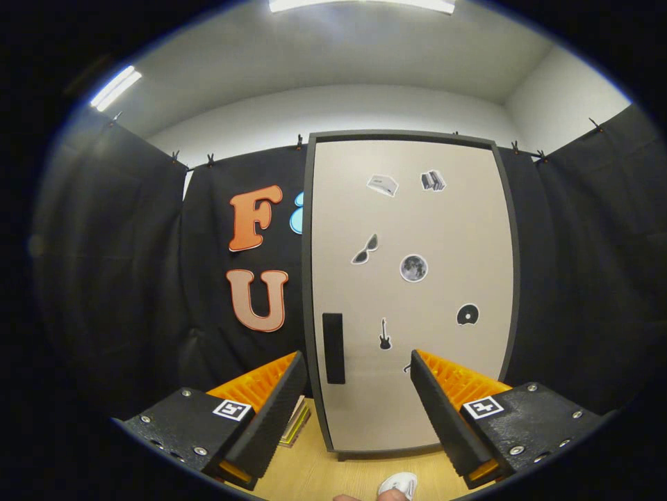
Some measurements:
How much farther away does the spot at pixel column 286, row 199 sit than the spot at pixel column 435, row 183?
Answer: 60.4 centimetres
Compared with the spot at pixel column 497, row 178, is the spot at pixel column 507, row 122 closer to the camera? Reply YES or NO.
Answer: NO
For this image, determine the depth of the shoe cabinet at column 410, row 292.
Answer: 32.0 centimetres
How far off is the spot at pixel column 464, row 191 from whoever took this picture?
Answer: 31.8 centimetres
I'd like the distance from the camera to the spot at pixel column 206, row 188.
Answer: 102.8 centimetres
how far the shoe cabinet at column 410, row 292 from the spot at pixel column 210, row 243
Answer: 95.5 centimetres
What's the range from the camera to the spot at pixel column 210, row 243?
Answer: 96.1 centimetres
